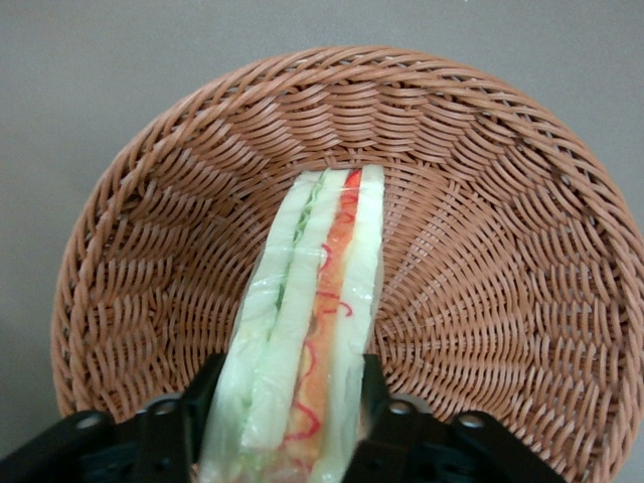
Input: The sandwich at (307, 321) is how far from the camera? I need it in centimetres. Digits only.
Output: 15.2
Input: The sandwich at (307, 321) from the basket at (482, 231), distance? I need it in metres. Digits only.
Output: 0.124
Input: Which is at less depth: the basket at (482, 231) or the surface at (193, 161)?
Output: surface at (193, 161)
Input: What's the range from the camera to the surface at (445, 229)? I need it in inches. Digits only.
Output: 8.6
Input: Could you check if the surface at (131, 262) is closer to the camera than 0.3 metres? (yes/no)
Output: yes
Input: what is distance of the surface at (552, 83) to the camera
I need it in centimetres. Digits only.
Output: 21.9
